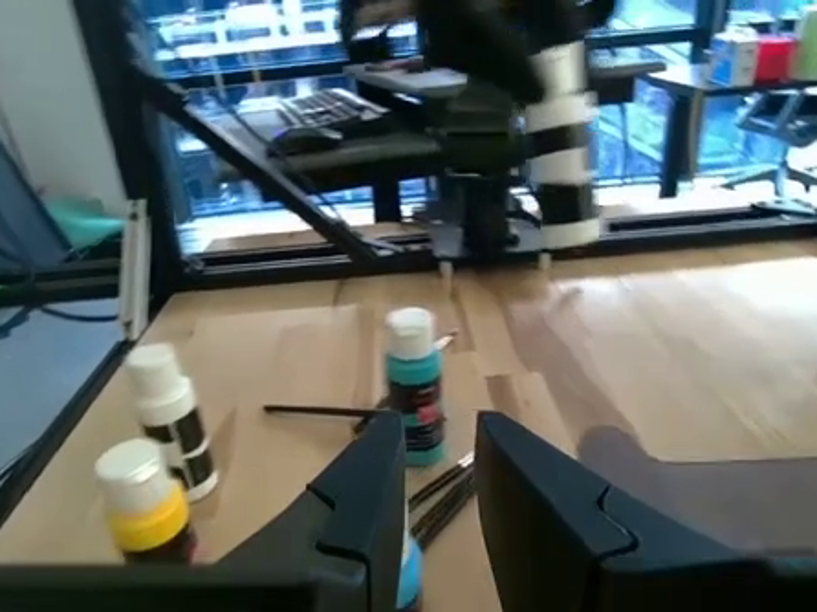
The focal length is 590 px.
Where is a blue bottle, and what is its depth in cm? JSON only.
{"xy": [413, 354], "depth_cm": 34.6}
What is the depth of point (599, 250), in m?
0.662
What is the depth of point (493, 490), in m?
0.089
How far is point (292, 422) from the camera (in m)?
0.434
